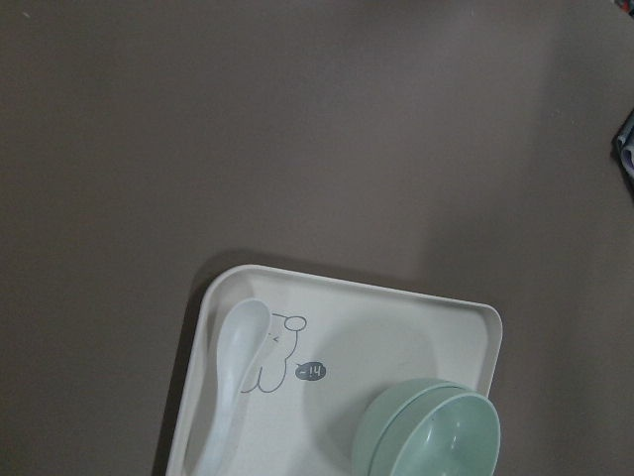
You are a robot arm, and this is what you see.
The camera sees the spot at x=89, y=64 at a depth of 0.277 meters.
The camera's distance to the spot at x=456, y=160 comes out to 0.420 meters.
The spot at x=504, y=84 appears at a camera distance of 0.436 meters.
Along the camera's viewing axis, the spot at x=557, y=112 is 0.476 meters out.
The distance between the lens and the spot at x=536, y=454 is 0.537 meters.
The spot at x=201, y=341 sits 0.320 meters from the camera.
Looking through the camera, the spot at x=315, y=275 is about 0.367 meters away.
